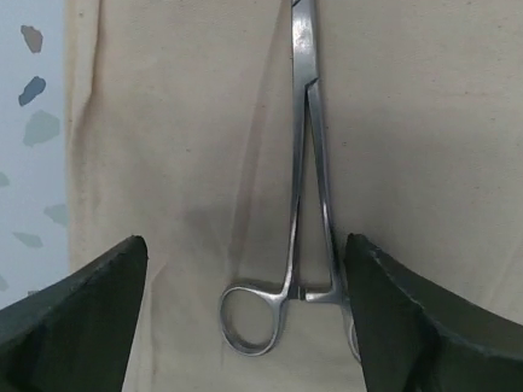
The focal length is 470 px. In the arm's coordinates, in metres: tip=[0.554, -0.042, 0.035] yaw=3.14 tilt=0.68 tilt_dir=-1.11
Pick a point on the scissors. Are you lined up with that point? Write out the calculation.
Scissors: at (278, 296)
Going straight down, the gripper lands at: (260, 229)
Gap right in the picture: about 0.007 m
Gap up in the picture: about -0.024 m
Picture right, in the arm's axes = (cos(yaw), sin(yaw)) = (cos(3.14), sin(3.14)) = (-1.000, 0.002)
Picture up, in the arm's axes = (-sin(yaw), cos(yaw)) = (-0.002, -1.000)
Move = gap right * picture right + gap up * picture up = 0.007 * (-1.000, 0.002) + (-0.024) * (-0.002, -1.000) = (-0.007, 0.024) m
New position = tip + move = (0.554, -0.042) + (-0.007, 0.024) = (0.547, -0.018) m
Length of the move = sqrt((-0.007)^2 + 0.024^2) = 0.025 m
Lined up (within 0.02 m)? 0.025 >= 0.02, so no
